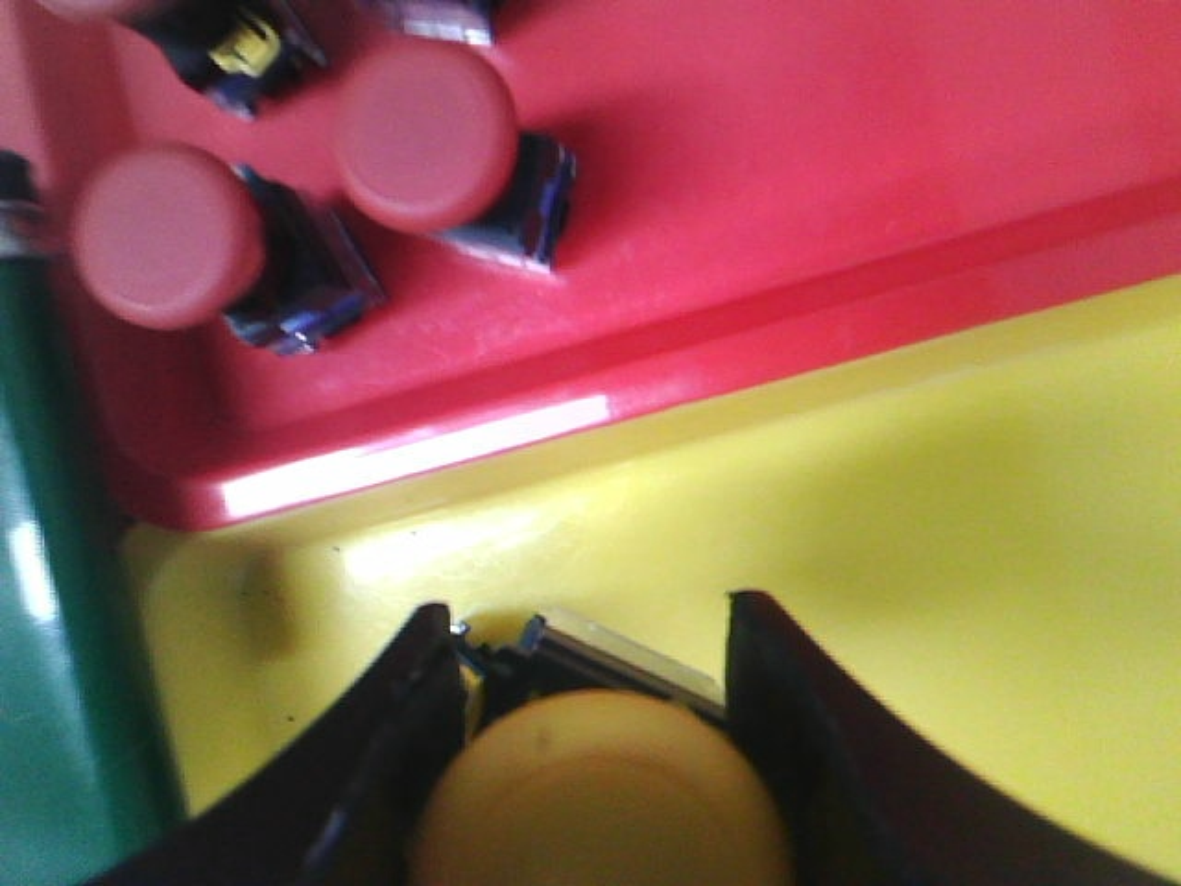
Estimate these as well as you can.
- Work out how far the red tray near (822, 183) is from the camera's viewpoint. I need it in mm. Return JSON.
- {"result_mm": 241}
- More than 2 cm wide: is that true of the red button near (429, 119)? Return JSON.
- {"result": true}
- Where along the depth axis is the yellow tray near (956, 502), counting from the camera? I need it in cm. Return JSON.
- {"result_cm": 24.0}
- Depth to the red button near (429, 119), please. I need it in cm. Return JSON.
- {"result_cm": 18.0}
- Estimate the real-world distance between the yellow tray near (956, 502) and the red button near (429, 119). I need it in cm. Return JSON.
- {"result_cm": 16.3}
